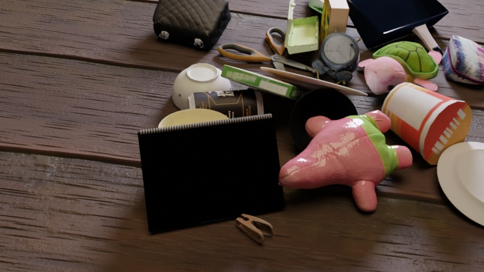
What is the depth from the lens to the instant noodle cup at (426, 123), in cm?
108.5
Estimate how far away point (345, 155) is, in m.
0.925
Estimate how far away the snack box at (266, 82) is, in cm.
110.9
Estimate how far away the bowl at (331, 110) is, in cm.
106.6
